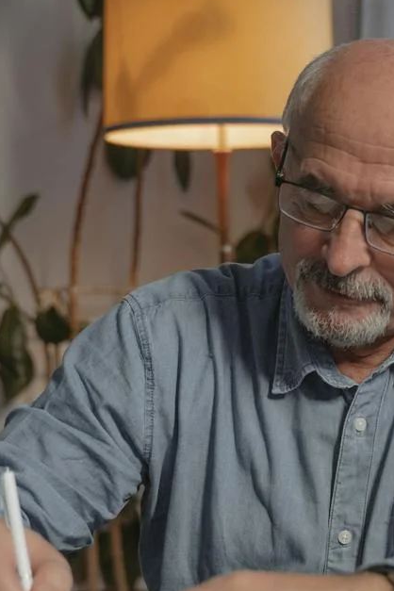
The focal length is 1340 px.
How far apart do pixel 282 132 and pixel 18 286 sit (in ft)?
6.18

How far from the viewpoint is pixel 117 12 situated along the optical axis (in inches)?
101

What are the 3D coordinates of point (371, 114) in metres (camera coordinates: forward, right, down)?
(1.36, 0.18, -0.18)

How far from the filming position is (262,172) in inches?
141

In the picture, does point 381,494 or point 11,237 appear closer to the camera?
point 381,494

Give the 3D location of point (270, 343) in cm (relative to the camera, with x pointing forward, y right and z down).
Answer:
(150, 8, 5)

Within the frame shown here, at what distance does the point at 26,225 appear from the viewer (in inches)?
131

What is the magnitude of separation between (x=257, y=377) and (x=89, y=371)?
0.18 metres

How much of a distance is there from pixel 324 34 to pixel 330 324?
4.30 ft

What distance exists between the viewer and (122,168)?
328 centimetres

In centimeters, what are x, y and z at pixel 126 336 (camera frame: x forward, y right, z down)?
(150, -8, 5)

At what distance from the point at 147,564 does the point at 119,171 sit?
6.04 ft

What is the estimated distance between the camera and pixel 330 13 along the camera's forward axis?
8.84ft

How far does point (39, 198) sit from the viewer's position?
3.34 metres

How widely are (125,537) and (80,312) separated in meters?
0.62

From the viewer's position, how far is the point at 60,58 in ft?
11.0

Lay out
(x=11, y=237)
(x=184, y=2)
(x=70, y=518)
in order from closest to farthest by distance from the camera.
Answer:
(x=70, y=518) → (x=184, y=2) → (x=11, y=237)

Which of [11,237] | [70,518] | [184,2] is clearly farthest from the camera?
[11,237]

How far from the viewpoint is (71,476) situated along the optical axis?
1401 mm

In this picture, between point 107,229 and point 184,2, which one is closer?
point 184,2

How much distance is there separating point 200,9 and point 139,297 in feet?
3.44

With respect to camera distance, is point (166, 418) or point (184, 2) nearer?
point (166, 418)

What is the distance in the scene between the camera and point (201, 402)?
148 cm
